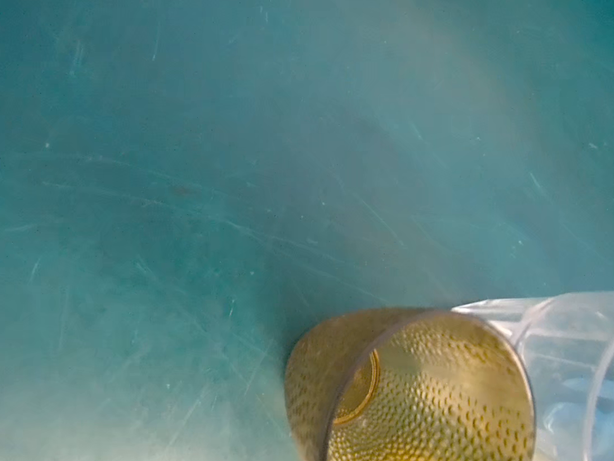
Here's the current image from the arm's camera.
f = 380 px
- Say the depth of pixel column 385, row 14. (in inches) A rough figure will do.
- Pixel column 385, row 14 sits about 8 in away.
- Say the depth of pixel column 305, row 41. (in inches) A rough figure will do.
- Pixel column 305, row 41 sits about 7 in away.
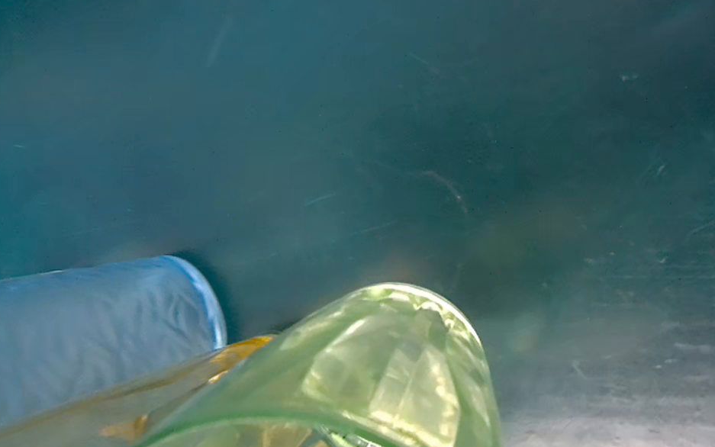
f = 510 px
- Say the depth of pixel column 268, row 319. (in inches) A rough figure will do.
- Pixel column 268, row 319 sits about 10 in away.
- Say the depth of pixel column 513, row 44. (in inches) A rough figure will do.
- Pixel column 513, row 44 sits about 6 in away.
